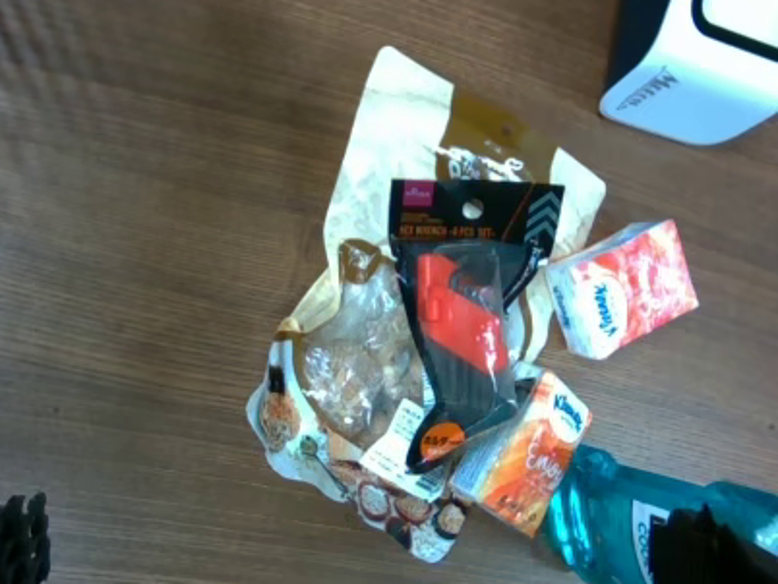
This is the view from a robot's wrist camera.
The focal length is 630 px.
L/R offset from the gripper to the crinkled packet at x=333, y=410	Left 5 millimetres
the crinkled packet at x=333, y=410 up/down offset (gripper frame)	Down 91 millimetres
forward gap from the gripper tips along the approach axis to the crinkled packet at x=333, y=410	172 millimetres
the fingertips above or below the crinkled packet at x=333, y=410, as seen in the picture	Below
